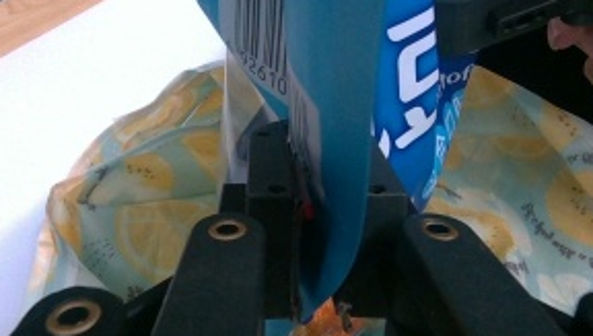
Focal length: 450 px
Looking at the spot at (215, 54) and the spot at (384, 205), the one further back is the spot at (215, 54).
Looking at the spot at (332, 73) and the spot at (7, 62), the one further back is the spot at (7, 62).
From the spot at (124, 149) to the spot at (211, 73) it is 6.1 centimetres.
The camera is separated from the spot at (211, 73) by 23.6 centimetres.
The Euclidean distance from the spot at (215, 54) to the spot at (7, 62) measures 14.6 centimetres.
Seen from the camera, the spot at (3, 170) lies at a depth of 24.1 centimetres.
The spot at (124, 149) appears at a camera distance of 21.2 centimetres.
